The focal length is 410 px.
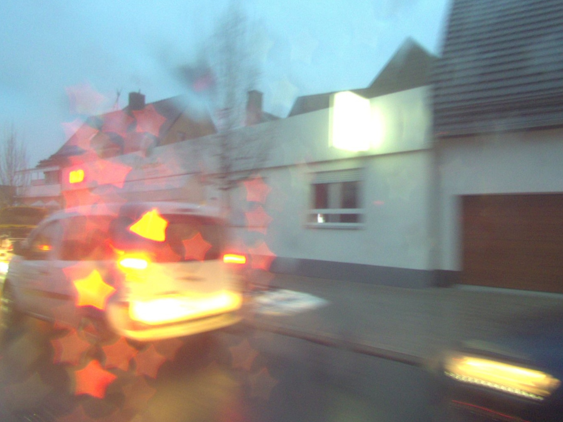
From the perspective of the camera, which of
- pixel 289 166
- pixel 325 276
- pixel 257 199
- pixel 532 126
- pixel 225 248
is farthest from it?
pixel 257 199

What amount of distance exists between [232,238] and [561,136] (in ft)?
24.0

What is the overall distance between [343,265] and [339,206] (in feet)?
5.25

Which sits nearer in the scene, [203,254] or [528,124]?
[203,254]

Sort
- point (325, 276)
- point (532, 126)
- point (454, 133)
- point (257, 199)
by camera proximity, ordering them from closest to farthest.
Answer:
point (532, 126) → point (454, 133) → point (325, 276) → point (257, 199)

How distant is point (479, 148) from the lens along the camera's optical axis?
30.5ft

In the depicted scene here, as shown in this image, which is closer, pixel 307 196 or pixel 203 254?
pixel 203 254

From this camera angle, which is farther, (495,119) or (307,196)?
(307,196)

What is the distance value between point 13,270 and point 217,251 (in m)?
3.23

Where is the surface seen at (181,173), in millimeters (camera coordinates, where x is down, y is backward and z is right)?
(-1471, -16648, -4086)

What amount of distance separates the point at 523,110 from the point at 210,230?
7337 mm

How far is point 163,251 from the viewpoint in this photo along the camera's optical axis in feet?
14.5

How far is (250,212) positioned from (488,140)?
7.54m

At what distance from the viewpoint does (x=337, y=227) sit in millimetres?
11306

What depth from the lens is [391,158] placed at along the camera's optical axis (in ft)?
33.7

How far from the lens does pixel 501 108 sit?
360 inches

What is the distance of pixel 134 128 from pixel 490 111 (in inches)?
1155

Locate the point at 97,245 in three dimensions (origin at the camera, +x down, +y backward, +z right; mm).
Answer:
(399, -4810, -2171)

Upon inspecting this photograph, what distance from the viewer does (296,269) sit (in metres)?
12.3

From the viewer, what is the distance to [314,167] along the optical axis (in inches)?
470

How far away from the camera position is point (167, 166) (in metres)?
17.3

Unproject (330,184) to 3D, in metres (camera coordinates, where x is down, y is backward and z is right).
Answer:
(-0.73, -11.74, 1.40)

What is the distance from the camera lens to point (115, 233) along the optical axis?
4.96 metres
